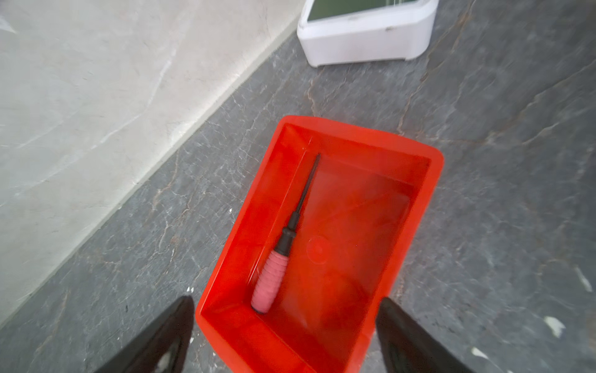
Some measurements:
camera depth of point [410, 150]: 0.144 metres
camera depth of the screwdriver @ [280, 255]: 0.210 metres
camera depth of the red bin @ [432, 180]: 0.136 metres
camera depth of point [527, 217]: 0.155 metres
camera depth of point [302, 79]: 0.283 metres
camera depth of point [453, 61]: 0.205 metres
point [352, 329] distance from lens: 0.182 metres
